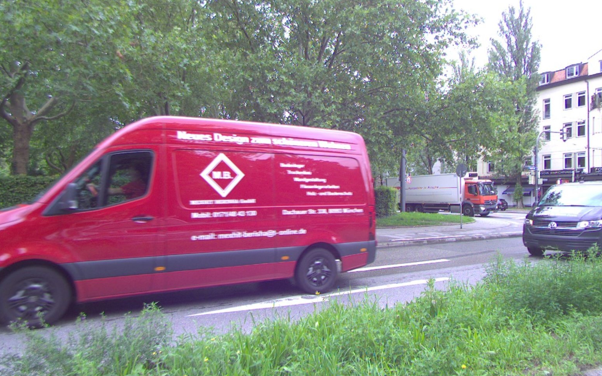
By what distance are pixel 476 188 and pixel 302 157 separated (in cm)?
2949

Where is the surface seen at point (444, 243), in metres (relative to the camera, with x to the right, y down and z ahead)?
(4.58, 1.71, 12.19)

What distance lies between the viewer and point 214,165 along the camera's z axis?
533cm

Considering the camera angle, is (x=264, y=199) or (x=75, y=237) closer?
(x=75, y=237)

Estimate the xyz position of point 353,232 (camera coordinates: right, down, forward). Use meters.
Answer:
(0.85, 0.70, 6.21)

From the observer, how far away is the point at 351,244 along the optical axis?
6.49 metres

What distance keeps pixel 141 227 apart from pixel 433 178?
1317 inches

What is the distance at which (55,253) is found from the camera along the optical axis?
4414mm

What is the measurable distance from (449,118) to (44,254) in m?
17.6

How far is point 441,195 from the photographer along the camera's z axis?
3446 centimetres

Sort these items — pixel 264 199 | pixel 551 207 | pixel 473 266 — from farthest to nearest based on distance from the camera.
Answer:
pixel 551 207 → pixel 473 266 → pixel 264 199

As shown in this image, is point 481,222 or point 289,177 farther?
point 481,222

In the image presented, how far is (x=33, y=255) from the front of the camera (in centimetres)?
436

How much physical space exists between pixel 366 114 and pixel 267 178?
11.8m

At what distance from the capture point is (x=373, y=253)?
6.42m

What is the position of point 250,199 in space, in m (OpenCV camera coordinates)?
(-0.72, 0.16, 5.46)

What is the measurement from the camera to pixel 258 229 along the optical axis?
18.1 ft

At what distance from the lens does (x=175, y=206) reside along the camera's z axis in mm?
5031

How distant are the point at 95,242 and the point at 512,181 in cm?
6936

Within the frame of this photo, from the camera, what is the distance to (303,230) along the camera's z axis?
583 centimetres

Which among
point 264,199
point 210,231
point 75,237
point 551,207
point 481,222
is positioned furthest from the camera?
point 481,222

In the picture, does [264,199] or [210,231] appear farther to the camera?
[264,199]

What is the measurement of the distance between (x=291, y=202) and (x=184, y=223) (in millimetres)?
1594
